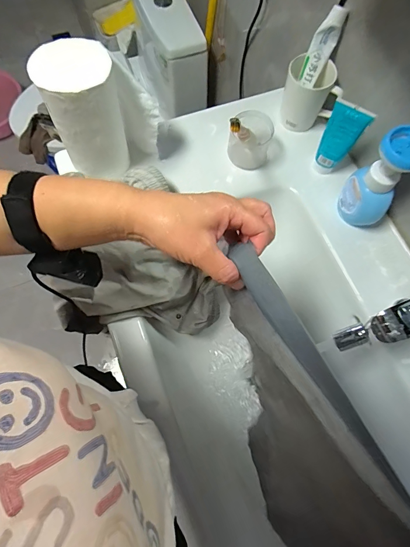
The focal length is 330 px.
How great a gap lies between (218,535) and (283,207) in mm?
553

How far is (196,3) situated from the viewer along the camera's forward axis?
4.115ft

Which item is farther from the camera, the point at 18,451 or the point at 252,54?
the point at 252,54

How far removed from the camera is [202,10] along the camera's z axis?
127.0cm

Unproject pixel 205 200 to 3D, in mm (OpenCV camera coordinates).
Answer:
(0, -62, 284)

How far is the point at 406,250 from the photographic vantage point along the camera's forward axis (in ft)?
1.94

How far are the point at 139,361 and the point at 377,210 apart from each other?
44.5cm

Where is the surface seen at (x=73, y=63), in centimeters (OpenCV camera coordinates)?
(-16.9, -27.0, 43.2)

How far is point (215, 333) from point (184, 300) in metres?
0.12

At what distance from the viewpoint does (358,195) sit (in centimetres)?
53.9

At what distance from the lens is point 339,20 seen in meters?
0.53

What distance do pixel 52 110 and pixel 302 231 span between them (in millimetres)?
453

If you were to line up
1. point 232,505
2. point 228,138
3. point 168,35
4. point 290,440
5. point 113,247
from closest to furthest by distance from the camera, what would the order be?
point 290,440, point 113,247, point 232,505, point 228,138, point 168,35

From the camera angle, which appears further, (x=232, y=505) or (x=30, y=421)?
(x=232, y=505)

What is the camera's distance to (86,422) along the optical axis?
21.3cm

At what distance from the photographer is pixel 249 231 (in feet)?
0.97

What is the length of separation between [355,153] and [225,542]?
2.273 feet

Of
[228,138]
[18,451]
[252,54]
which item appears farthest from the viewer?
[252,54]

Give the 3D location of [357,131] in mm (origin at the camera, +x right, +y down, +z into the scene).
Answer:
(237, -221, 521)

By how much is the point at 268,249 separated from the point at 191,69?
2.240 ft

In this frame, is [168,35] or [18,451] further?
[168,35]

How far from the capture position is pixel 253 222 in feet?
0.95

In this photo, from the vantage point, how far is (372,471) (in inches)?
11.06
